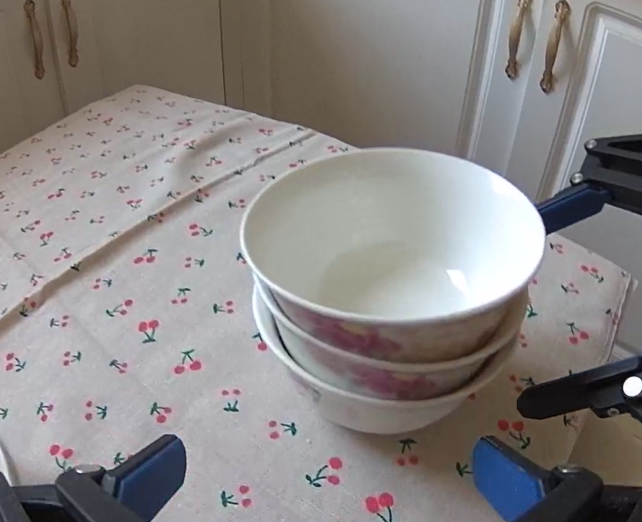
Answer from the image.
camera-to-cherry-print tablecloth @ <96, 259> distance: 29.2 cm
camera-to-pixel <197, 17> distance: 85.5 cm
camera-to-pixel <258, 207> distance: 18.4 cm
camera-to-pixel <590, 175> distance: 20.8 cm
